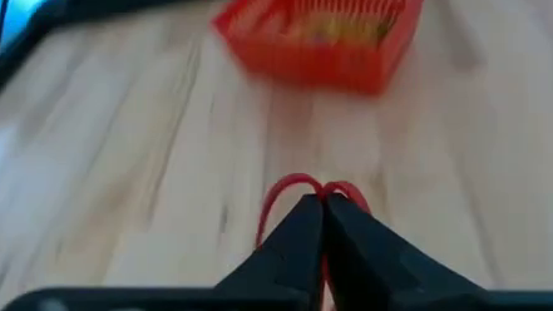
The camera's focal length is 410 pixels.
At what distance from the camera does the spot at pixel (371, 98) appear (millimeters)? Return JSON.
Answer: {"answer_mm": 299}
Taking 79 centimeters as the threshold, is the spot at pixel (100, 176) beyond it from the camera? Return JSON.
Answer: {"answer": false}
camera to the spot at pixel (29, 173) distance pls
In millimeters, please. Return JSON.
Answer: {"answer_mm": 344}
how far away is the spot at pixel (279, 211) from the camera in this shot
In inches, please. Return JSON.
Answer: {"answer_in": 10.0}
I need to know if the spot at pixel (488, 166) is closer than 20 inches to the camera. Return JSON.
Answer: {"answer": true}
